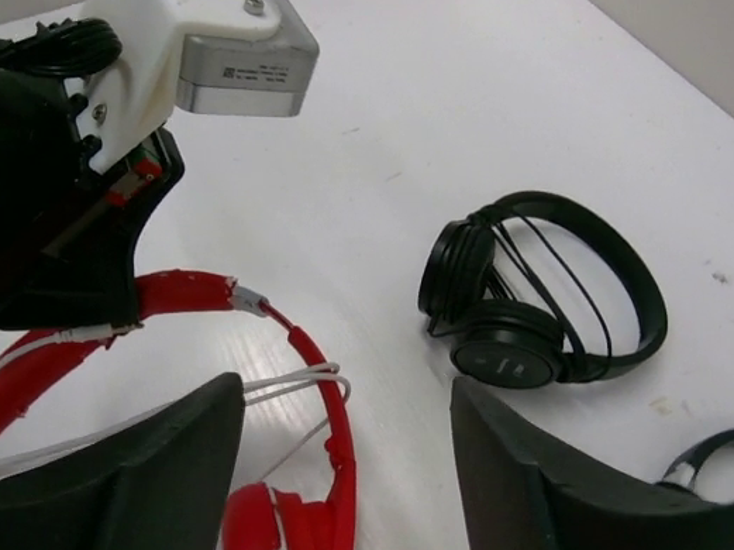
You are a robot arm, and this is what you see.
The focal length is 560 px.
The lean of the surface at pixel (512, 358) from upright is 7°.
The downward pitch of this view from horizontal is 56°.
